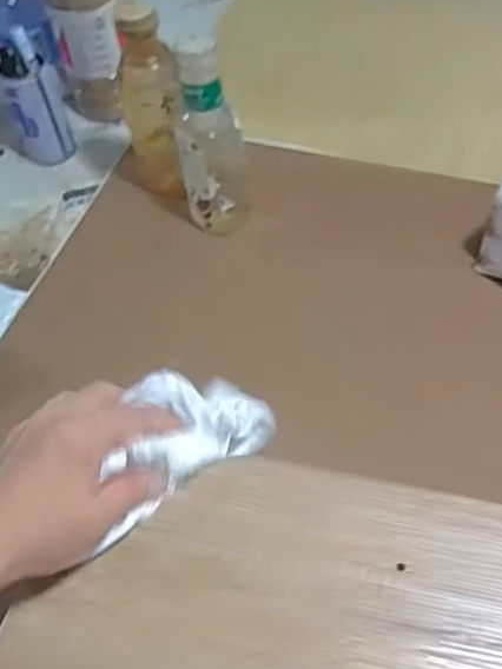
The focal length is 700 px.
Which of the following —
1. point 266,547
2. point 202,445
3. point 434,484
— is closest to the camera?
point 266,547

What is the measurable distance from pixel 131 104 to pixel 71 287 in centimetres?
20.2

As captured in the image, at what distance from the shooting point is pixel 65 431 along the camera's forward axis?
0.365 metres

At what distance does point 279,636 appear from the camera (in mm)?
345

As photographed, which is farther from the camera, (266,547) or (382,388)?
(382,388)

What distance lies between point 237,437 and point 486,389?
393 millimetres

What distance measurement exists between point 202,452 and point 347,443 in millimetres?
399

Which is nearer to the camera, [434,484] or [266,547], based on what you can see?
[266,547]

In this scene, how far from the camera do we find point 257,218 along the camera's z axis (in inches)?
32.47

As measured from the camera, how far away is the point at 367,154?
36.83 inches

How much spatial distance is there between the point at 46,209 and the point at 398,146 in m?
0.459

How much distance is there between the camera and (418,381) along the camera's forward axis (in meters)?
0.779

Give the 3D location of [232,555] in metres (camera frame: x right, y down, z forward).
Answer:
(-0.010, 0.123, 0.372)

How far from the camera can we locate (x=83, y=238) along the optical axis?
2.671ft

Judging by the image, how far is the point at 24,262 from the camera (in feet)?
2.877

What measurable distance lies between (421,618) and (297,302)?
498 mm

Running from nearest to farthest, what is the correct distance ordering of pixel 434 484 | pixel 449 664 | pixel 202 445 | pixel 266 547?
1. pixel 449 664
2. pixel 266 547
3. pixel 202 445
4. pixel 434 484

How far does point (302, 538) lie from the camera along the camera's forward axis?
1.216ft

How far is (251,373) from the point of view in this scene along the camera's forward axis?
31.41 inches

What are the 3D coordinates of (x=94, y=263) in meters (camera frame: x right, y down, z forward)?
(-0.172, -0.073, 0.800)

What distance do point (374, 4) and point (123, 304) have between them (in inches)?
26.87

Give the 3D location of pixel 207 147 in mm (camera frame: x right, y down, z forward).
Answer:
(-44, -187, 772)
